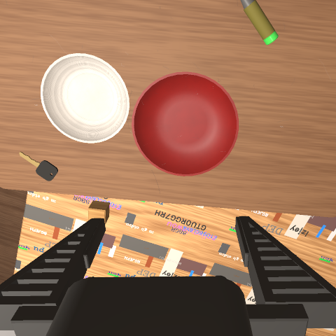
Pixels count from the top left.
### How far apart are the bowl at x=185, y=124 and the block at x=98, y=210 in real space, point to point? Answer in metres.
0.185

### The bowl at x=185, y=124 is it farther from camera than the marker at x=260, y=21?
Yes.

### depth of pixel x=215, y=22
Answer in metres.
0.375

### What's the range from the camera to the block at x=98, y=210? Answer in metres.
0.467

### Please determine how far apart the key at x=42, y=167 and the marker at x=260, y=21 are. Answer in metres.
0.367

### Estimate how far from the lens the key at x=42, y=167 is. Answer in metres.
0.472

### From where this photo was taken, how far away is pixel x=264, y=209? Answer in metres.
0.473

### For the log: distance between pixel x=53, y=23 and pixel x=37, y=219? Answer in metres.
0.305

